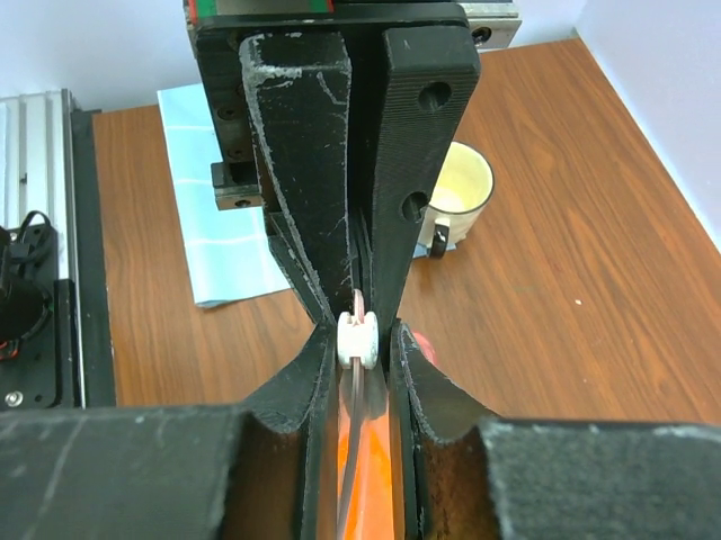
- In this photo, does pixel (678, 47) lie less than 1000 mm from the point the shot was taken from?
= Yes
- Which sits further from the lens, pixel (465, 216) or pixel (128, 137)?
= pixel (128, 137)
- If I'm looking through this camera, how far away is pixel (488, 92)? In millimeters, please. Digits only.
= 611
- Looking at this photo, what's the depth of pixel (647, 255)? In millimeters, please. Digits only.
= 529
